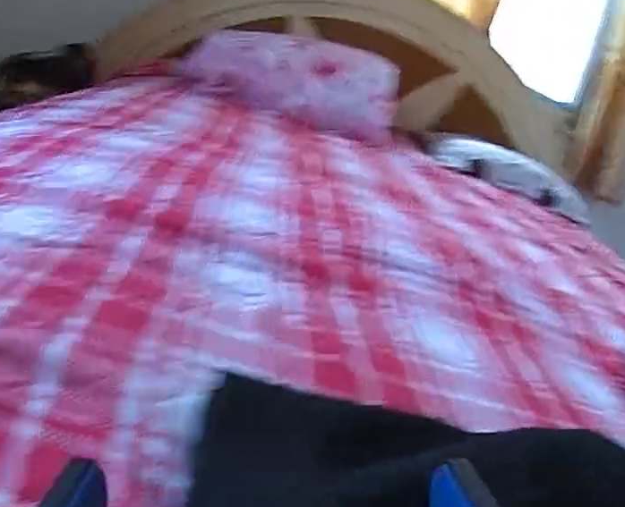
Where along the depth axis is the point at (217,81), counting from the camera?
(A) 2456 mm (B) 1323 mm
B
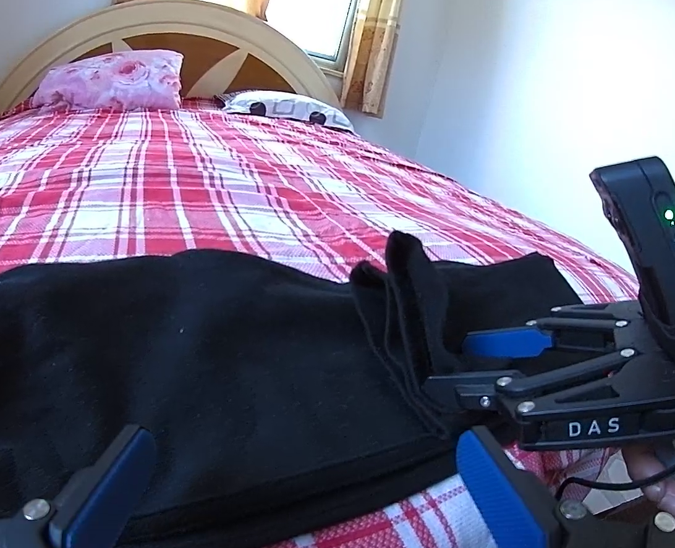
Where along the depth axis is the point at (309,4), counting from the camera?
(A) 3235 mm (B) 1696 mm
B
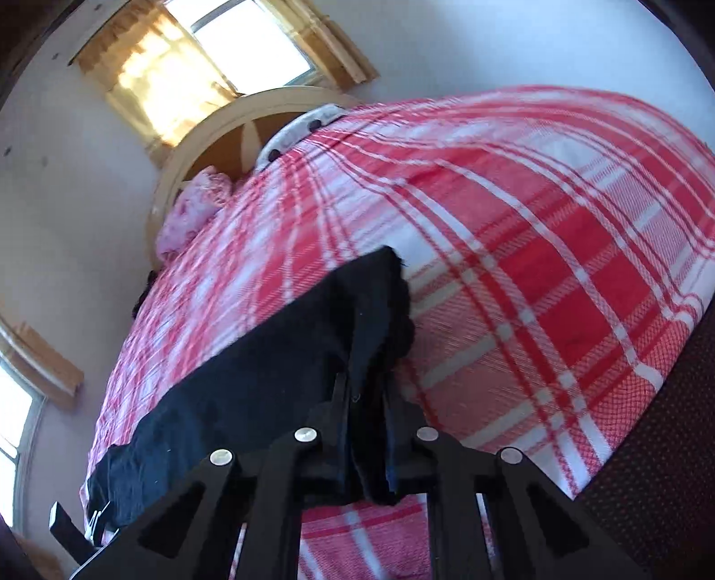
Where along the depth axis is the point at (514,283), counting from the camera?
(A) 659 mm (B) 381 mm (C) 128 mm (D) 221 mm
C
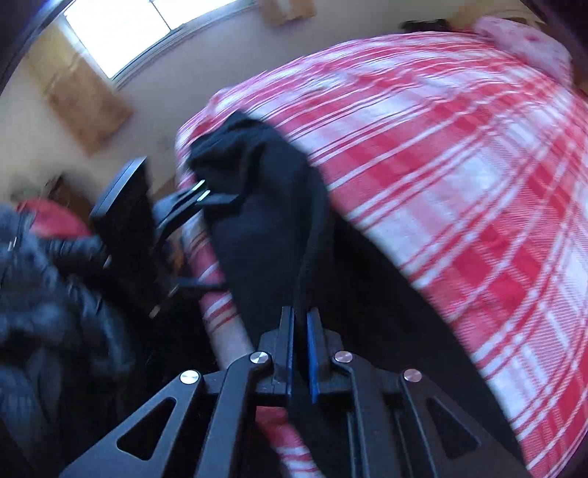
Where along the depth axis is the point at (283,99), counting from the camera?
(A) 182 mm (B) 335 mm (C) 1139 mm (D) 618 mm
B
